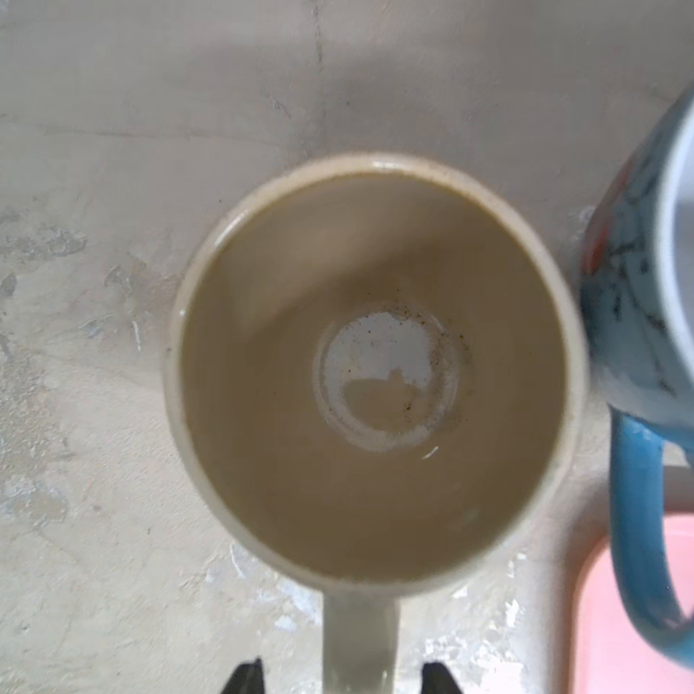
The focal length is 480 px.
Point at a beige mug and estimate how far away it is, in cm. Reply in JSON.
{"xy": [377, 360], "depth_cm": 18.2}
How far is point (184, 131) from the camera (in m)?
0.200
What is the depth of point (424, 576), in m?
0.095
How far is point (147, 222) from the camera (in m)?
0.201
